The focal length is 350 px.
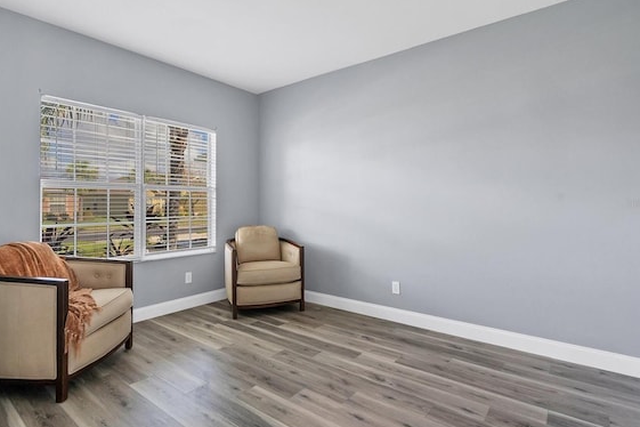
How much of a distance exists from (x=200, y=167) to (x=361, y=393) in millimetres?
2948

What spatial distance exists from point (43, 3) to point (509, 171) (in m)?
3.81

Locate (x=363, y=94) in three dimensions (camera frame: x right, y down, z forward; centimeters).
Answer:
(45, -127, 366)

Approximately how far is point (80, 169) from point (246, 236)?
1.75 meters

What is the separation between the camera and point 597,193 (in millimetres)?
2554

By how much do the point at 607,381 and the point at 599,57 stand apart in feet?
7.21

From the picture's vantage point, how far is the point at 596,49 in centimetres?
253

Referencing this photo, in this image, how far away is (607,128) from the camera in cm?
251

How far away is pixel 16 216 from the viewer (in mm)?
2552

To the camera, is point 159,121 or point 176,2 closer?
point 176,2

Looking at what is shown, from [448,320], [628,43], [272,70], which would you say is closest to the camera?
[628,43]

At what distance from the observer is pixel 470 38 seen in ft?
9.86

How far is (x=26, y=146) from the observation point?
2.60 meters

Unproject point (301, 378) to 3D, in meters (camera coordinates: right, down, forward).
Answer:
(-0.13, 1.09, 2.32)

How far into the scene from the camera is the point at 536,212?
109 inches

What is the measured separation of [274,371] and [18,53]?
3098mm

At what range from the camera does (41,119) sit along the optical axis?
8.79ft

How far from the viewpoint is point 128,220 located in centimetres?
331

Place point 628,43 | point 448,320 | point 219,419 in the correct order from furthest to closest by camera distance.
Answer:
point 448,320 > point 628,43 > point 219,419

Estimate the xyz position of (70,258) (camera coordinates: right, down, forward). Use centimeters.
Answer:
(-198, 35, 264)

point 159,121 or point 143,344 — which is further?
point 159,121

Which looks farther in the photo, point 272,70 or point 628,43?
point 272,70

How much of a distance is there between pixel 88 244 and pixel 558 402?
3.68 meters
